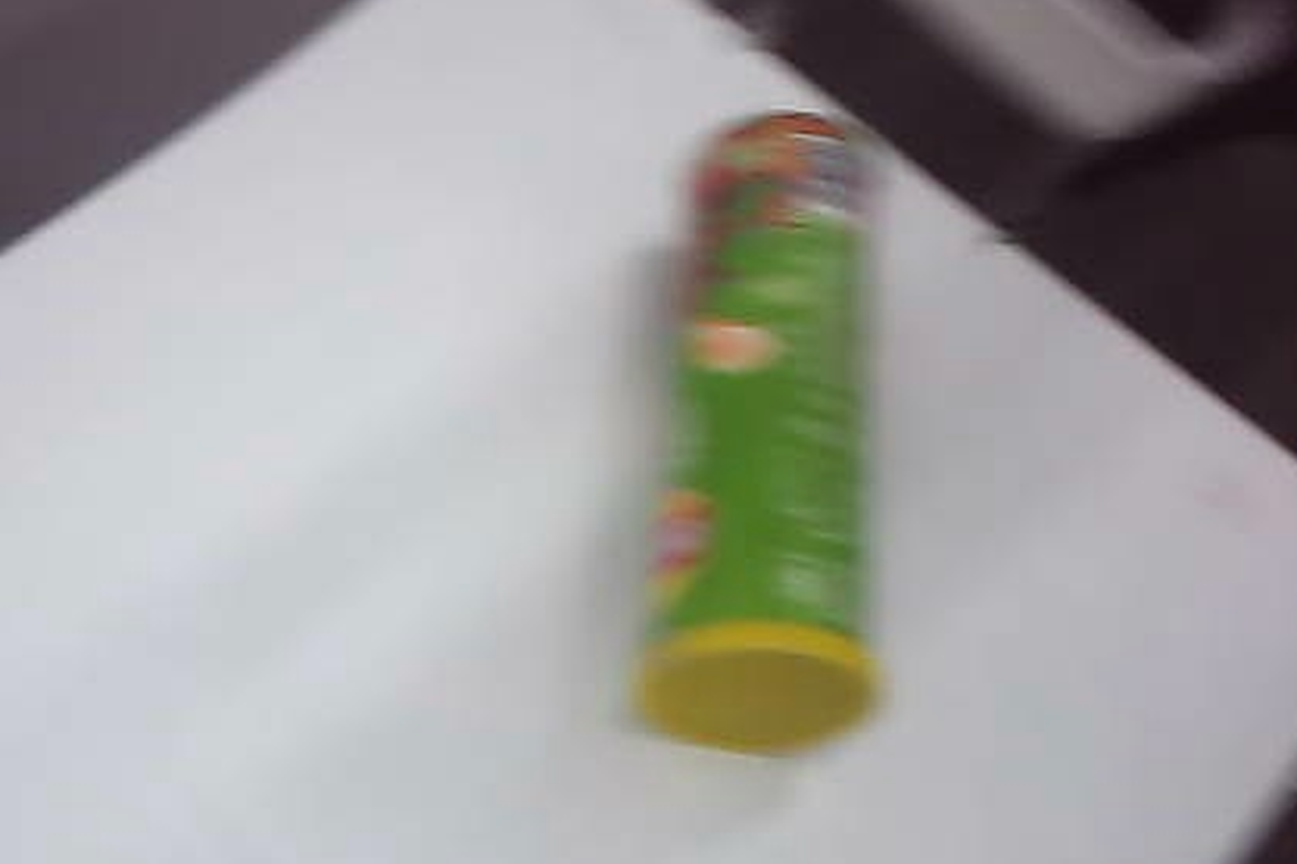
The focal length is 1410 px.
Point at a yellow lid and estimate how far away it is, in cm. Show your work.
Location: (752, 687)
Endpoints: (640, 686), (874, 686)
Size in the image = 874 - 640 = 234 px
True size: about 6.3 cm
Distance = focal length * true size / size in the image = 1410 * 6.3 / 234 = 38.0 cm
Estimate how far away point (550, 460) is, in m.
0.48
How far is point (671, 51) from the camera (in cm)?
57.6
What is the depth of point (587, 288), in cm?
51.5
